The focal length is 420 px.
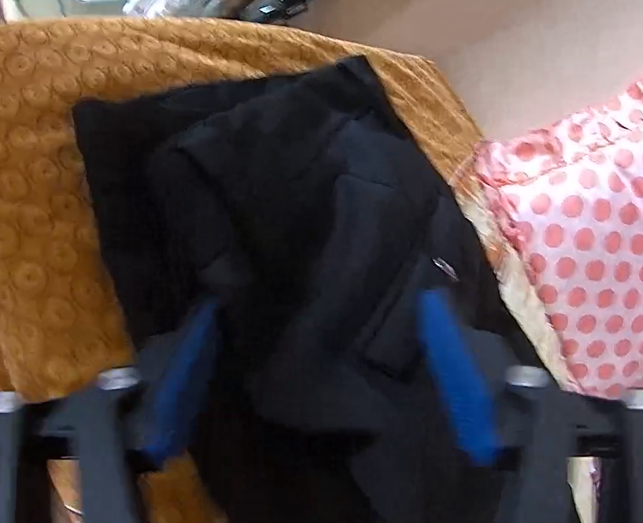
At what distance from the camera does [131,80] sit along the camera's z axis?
5.12 inches

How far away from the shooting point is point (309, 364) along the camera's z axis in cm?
12.3

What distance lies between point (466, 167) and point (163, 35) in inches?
13.66

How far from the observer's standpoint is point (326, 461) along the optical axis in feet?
0.401

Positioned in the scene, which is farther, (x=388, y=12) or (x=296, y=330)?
(x=388, y=12)

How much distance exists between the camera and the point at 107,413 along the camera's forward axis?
68 mm

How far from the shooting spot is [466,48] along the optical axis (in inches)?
20.71

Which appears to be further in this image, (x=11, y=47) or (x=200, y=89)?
(x=200, y=89)

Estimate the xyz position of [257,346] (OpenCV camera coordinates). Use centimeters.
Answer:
(-1.9, 2.5, 11.9)

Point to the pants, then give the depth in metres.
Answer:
(274, 213), 0.135 metres

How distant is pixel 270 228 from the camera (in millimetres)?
132

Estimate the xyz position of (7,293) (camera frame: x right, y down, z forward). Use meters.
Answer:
(-0.082, 0.012, 0.086)

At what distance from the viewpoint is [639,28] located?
1.254 feet

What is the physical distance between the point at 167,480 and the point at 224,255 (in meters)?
0.069

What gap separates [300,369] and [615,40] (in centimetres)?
60.5

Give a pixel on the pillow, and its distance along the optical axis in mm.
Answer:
(639,226), 402 mm

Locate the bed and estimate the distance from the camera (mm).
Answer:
(3, 172), 90 mm

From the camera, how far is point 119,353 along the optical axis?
0.346 ft

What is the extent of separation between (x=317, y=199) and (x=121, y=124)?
0.074m

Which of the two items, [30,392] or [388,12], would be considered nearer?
[30,392]
